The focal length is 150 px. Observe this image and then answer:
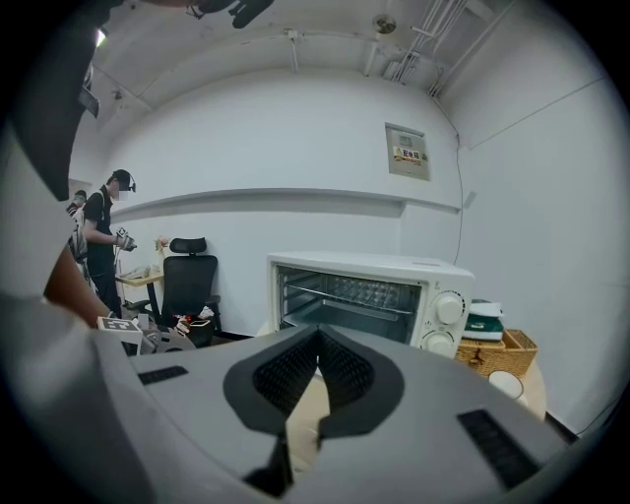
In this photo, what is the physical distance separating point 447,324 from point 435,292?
2.12 inches

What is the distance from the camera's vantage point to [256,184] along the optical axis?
1091mm

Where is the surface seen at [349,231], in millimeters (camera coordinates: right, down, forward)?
(279, -176, 1269)

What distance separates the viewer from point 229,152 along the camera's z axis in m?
1.06

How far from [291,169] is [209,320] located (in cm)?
136.1

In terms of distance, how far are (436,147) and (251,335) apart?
8.981 feet

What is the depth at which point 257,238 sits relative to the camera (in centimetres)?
125.7

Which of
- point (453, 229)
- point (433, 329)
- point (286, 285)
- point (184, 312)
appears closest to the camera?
point (433, 329)

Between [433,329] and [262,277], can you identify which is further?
[262,277]

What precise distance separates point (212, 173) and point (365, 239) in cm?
150.1

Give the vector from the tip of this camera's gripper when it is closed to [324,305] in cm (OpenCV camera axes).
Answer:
(3.1, 14.7, 42.7)

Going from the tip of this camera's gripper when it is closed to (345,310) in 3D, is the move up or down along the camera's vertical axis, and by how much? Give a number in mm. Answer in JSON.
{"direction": "down", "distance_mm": 151}

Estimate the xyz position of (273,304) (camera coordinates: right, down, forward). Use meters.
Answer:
(-0.119, 0.140, 0.374)

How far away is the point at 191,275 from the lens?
1157 mm

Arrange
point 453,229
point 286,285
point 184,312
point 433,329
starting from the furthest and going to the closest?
point 453,229, point 184,312, point 286,285, point 433,329

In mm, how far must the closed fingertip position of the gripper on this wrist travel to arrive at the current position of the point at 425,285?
192

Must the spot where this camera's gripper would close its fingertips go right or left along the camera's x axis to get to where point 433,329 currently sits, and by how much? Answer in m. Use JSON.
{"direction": "right", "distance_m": 0.185}

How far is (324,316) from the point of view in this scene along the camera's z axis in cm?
49.6

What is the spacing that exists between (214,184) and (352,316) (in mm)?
1439

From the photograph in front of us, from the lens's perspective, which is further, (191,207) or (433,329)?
(191,207)

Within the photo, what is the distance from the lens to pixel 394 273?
8.56 inches

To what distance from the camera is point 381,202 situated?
1256mm

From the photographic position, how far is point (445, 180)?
1.11 meters

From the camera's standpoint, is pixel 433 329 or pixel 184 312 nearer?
pixel 433 329

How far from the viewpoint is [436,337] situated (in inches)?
6.86

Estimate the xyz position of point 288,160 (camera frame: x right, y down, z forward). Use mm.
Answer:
(-235, -740, 1085)

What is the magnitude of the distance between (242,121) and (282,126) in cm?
41.2
